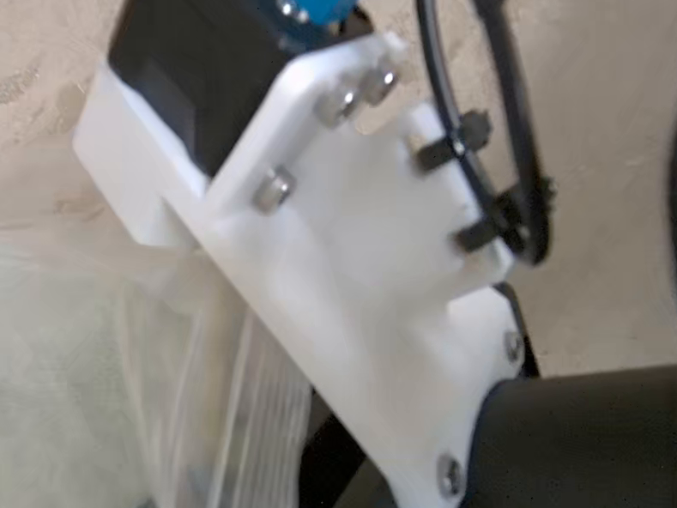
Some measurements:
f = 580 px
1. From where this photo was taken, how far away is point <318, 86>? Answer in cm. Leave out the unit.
8.6
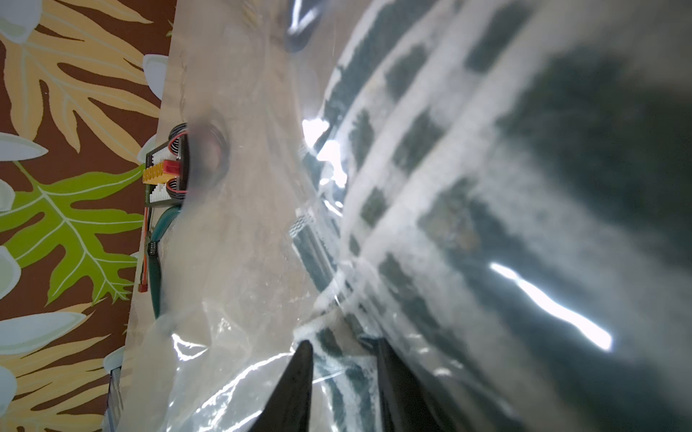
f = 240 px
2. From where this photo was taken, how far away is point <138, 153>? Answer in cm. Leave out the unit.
39.7
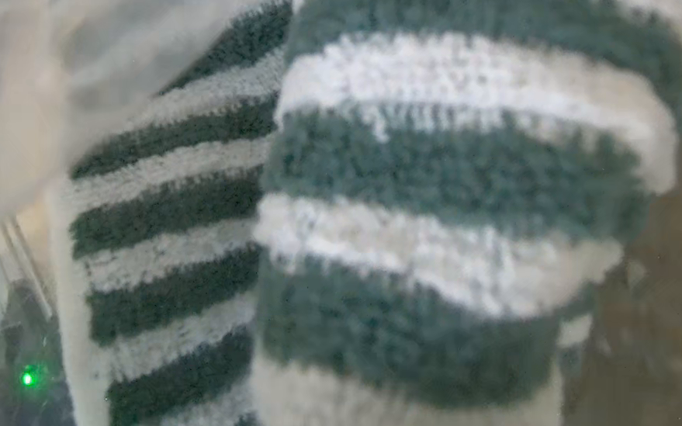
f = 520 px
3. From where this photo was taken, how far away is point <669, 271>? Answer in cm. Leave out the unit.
10.2
